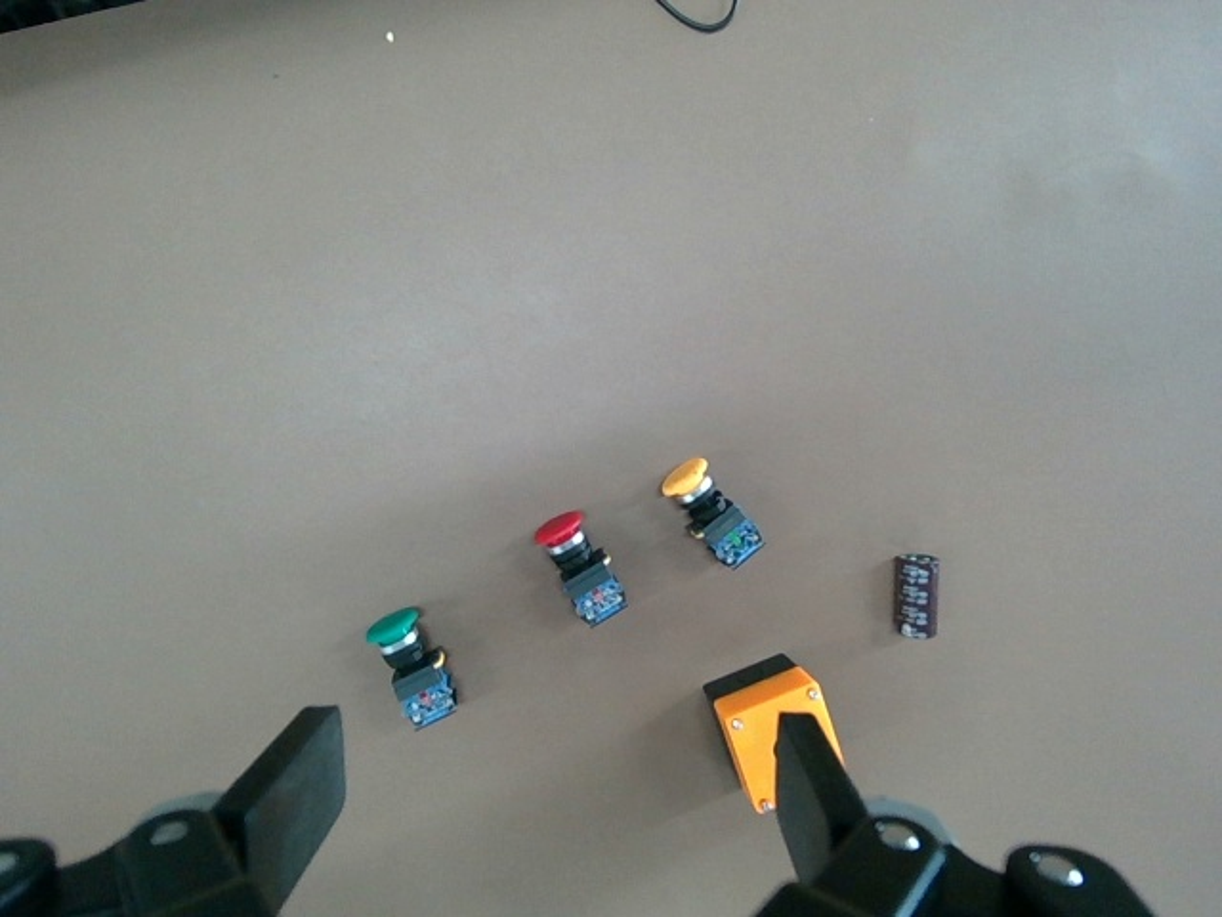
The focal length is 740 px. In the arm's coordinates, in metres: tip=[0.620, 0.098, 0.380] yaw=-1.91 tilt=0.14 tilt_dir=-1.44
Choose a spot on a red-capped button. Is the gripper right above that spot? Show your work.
Red-capped button: at (558, 530)
Spot straight below the gripper: (530, 516)
Offset right in the image ~ 0.018 m
Offset up in the image ~ -0.007 m
Image right, in the arm's axes = (cos(yaw), sin(yaw)) = (cos(-1.91), sin(-1.91)) = (-0.333, -0.943)
Image up, in the arm's axes = (-sin(yaw), cos(yaw)) = (0.943, -0.333)
Move = offset right * image right + offset up * image up = 0.018 * (-0.333, -0.943) + (-0.007) * (0.943, -0.333) = (-0.013, -0.015) m
New position = tip + move = (0.620, 0.098) + (-0.013, -0.015) = (0.607, 0.083) m
Length of the move = sqrt((-0.013)**2 + (-0.015)**2) = 0.01985 m
Lined up (within 0.02 m)? 0.01985 < 0.02, so yes
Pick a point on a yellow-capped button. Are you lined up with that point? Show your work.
Yellow-capped button: at (690, 476)
Spot straight below the gripper: (530, 516)
Offset right in the image ~ 0.113 m
Offset up in the image ~ 0.029 m
Image right, in the arm's axes = (cos(yaw), sin(yaw)) = (cos(-1.91), sin(-1.91)) = (-0.333, -0.943)
Image up, in the arm's axes = (-sin(yaw), cos(yaw)) = (0.943, -0.333)
Move = offset right * image right + offset up * image up = 0.113 * (-0.333, -0.943) + 0.029 * (0.943, -0.333) = (-0.010, -0.116) m
New position = tip + move = (0.620, 0.098) + (-0.010, -0.116) = (0.610, -0.018) m
Length of the move = sqrt((-0.010)**2 + (-0.116)**2) = 0.116 m
Lined up (within 0.02 m)? 0.116 >= 0.02, so no
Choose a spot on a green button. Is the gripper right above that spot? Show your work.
Green button: at (396, 625)
Spot straight below the gripper: (530, 516)
Offset right in the image ~ -0.095 m
Offset up in the image ~ -0.072 m
Image right, in the arm's axes = (cos(yaw), sin(yaw)) = (cos(-1.91), sin(-1.91)) = (-0.333, -0.943)
Image up, in the arm's axes = (-sin(yaw), cos(yaw)) = (0.943, -0.333)
Move = offset right * image right + offset up * image up = -0.095 * (-0.333, -0.943) + (-0.072) * (0.943, -0.333) = (-0.036, 0.114) m
New position = tip + move = (0.620, 0.098) + (-0.036, 0.114) = (0.584, 0.212) m
Length of the move = sqrt((-0.036)**2 + 0.114**2) = 0.120 m
Lined up (within 0.02 m)? 0.120 >= 0.02, so no
